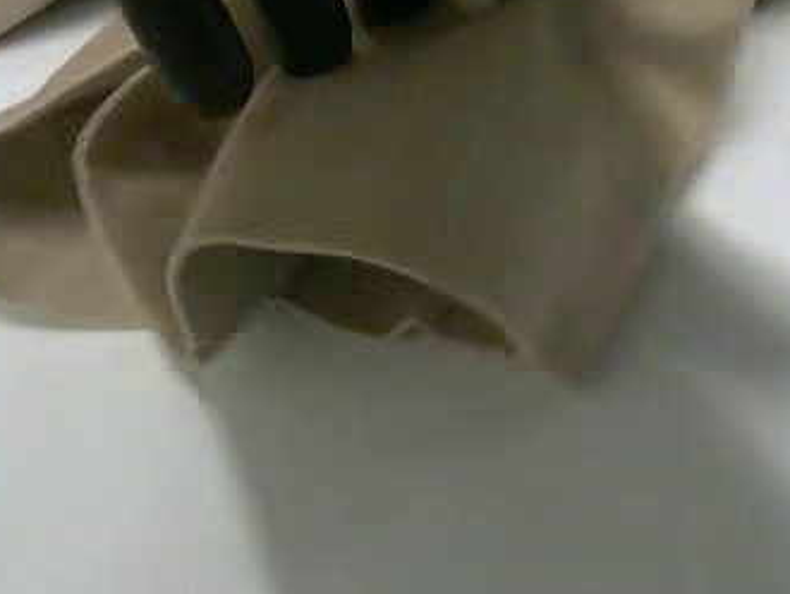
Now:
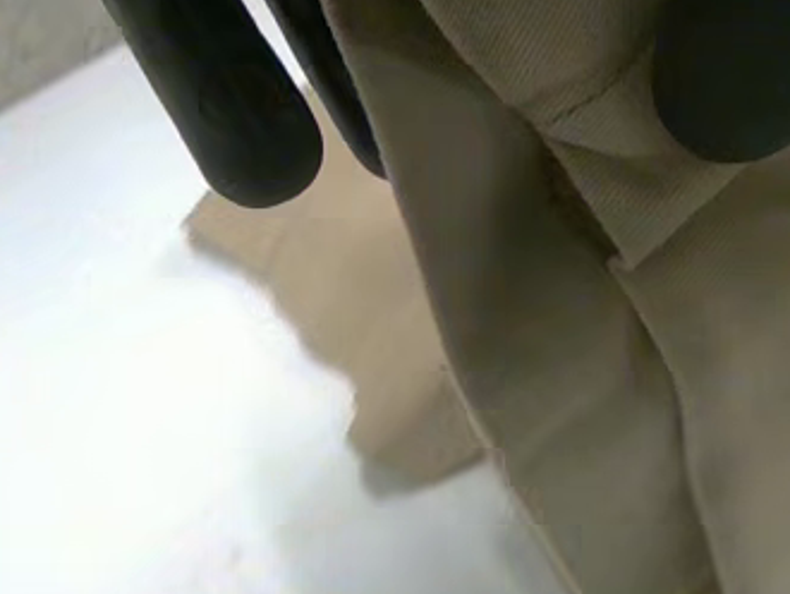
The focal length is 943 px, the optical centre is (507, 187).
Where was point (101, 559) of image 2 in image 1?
out of view
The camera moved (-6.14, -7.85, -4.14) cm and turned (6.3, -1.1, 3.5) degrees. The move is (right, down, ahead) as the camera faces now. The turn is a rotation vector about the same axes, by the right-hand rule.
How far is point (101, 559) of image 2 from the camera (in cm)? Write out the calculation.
Match in image 1: out of view, so can't triangulate
Estimated depth ≈ 31.7 cm
